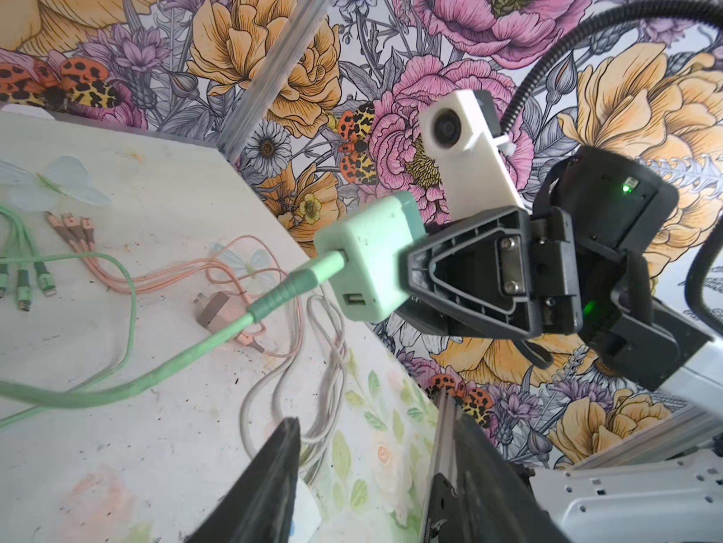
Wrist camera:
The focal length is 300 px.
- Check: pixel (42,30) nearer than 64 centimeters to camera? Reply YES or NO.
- YES
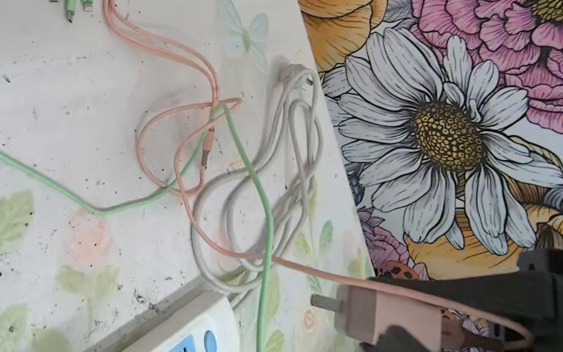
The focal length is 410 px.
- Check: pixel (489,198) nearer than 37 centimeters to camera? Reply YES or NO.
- NO
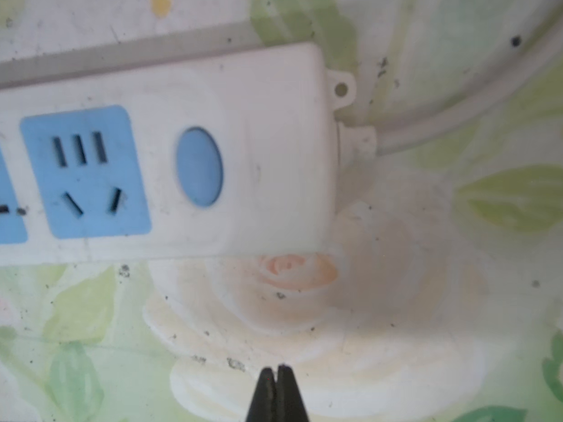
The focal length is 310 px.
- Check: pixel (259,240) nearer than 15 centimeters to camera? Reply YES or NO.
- YES
